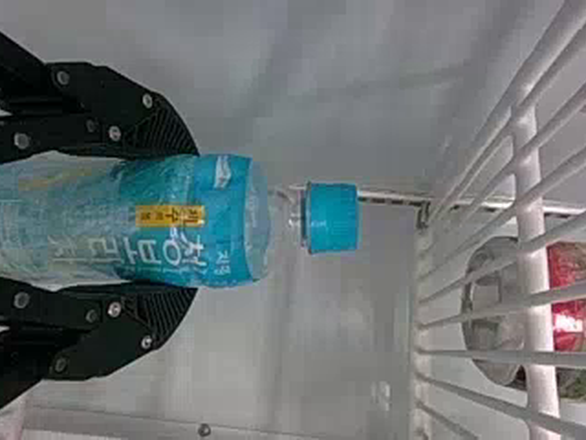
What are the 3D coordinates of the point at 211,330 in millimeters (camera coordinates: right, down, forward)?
(-64, 89, 324)

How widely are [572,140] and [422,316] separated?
5.85 inches

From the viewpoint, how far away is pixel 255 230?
0.154m

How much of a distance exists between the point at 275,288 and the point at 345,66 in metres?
0.202

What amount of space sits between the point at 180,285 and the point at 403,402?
21.9 centimetres

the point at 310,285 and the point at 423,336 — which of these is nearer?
the point at 423,336

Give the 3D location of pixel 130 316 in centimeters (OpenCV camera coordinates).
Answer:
(-5.7, 3.4, 14.5)

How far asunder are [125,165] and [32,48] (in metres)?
0.078

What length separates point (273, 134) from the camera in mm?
233

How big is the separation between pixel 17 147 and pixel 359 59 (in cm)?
12.3

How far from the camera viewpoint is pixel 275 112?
0.692ft

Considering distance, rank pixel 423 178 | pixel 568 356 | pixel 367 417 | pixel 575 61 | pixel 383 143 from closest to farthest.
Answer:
1. pixel 568 356
2. pixel 575 61
3. pixel 383 143
4. pixel 423 178
5. pixel 367 417

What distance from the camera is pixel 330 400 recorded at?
0.997ft

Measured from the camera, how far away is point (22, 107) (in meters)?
0.122

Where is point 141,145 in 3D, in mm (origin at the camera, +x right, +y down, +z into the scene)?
(-56, -28, 154)

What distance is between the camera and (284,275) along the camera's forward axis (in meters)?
0.327

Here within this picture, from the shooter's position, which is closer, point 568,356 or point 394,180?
point 568,356

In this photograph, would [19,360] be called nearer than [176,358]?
Yes

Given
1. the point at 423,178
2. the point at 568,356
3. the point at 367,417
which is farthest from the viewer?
the point at 367,417

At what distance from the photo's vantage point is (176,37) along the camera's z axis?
0.166m

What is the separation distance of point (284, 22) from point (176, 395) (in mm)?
282

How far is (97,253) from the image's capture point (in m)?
0.157

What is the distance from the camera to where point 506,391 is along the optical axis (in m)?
0.292
